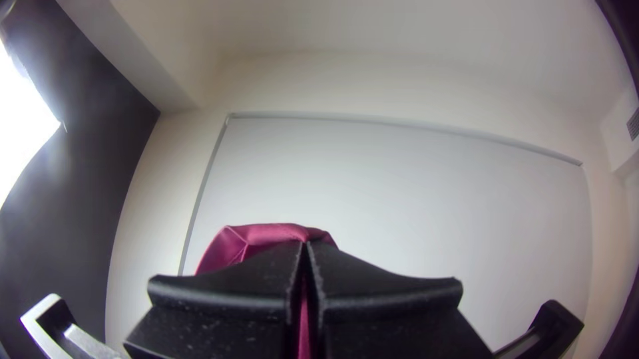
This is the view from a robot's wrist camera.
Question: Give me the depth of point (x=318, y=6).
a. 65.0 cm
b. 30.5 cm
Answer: a

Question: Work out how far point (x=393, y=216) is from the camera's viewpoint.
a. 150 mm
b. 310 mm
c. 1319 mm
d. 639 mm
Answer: d

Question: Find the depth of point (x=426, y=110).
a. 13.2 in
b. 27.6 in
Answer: b

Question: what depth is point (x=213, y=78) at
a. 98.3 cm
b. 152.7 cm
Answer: a

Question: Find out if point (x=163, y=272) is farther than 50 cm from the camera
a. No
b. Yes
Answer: b

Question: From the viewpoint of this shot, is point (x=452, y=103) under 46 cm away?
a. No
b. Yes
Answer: a

